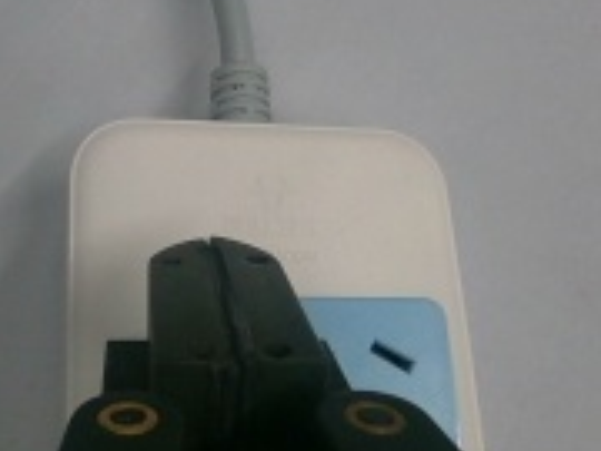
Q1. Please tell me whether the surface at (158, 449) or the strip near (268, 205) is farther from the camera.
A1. strip near (268, 205)

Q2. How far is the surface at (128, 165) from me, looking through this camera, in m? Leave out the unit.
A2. 0.127

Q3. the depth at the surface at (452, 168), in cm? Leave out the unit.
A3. 18.1

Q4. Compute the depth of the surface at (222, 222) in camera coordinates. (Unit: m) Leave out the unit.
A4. 0.129

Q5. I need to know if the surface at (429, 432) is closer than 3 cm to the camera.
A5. No

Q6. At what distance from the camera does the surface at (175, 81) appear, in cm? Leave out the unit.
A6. 16.5

